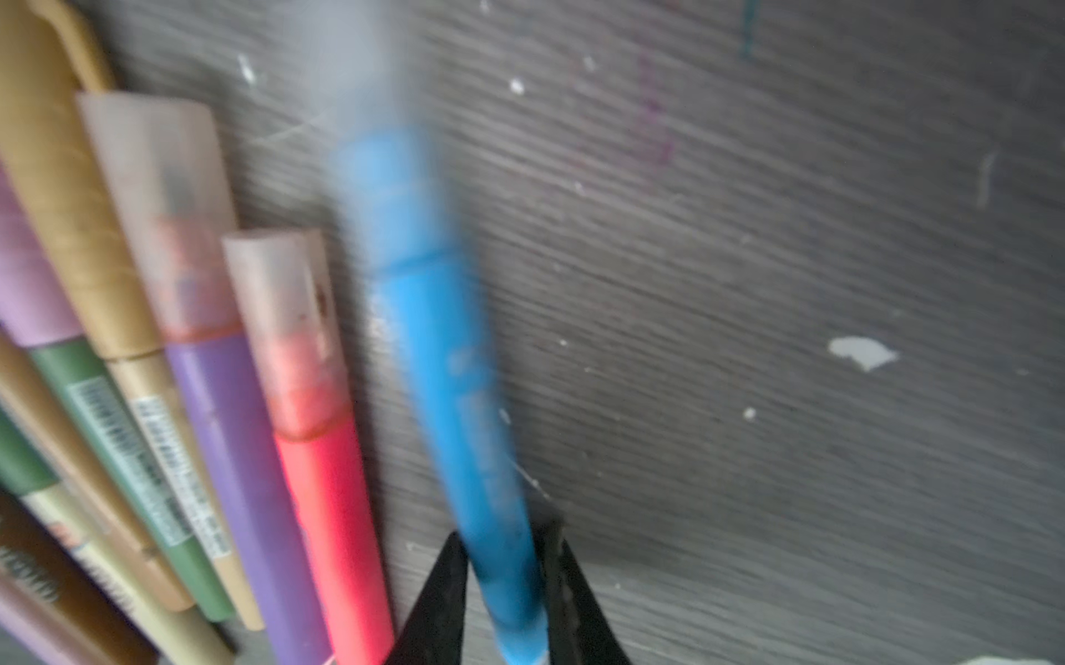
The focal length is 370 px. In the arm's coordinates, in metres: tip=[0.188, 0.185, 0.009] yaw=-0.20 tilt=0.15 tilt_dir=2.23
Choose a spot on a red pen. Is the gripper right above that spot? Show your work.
Red pen: at (279, 271)
Going straight down, the gripper lands at: (507, 548)
Offset right in the picture: about -0.036 m
Offset up in the picture: about 0.068 m
Picture right, in the arm's axes = (cos(yaw), sin(yaw)) = (cos(-0.20), sin(-0.20)) = (0.980, -0.199)
Picture up, in the arm's axes = (-sin(yaw), cos(yaw)) = (0.199, 0.980)
Move = offset right * picture right + offset up * picture up = -0.036 * (0.980, -0.199) + 0.068 * (0.199, 0.980) = (-0.022, 0.074) m
Goal = tip + move = (0.188, 0.185) + (-0.022, 0.074) = (0.166, 0.259) m
Length of the move = sqrt((-0.022)^2 + 0.074^2) = 0.077 m
Lined up (within 0.02 m)? 0.077 >= 0.02, so no
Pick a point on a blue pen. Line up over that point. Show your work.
Blue pen: at (397, 218)
Going straight down, the gripper lands at: (507, 548)
Offset right in the picture: about -0.019 m
Offset up in the picture: about 0.076 m
Picture right, in the arm's axes = (cos(yaw), sin(yaw)) = (cos(-0.20), sin(-0.20)) = (0.980, -0.199)
Picture up, in the arm's axes = (-sin(yaw), cos(yaw)) = (0.199, 0.980)
Move = offset right * picture right + offset up * picture up = -0.019 * (0.980, -0.199) + 0.076 * (0.199, 0.980) = (-0.003, 0.078) m
Goal = tip + move = (0.188, 0.185) + (-0.003, 0.078) = (0.185, 0.263) m
Length of the move = sqrt((-0.003)^2 + 0.078^2) = 0.078 m
Lined up already (within 0.02 m)? 0.078 >= 0.02, so no
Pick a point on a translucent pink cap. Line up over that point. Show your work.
Translucent pink cap: at (153, 137)
Going straight down, the gripper lands at: (507, 548)
Offset right in the picture: about -0.052 m
Offset up in the picture: about 0.087 m
Picture right, in the arm's axes = (cos(yaw), sin(yaw)) = (cos(-0.20), sin(-0.20)) = (0.980, -0.199)
Picture up, in the arm's axes = (-sin(yaw), cos(yaw)) = (0.199, 0.980)
Move = offset right * picture right + offset up * picture up = -0.052 * (0.980, -0.199) + 0.087 * (0.199, 0.980) = (-0.034, 0.096) m
Goal = tip + move = (0.188, 0.185) + (-0.034, 0.096) = (0.154, 0.281) m
Length of the move = sqrt((-0.034)^2 + 0.096^2) = 0.102 m
Lined up already (within 0.02 m)? 0.102 >= 0.02, so no
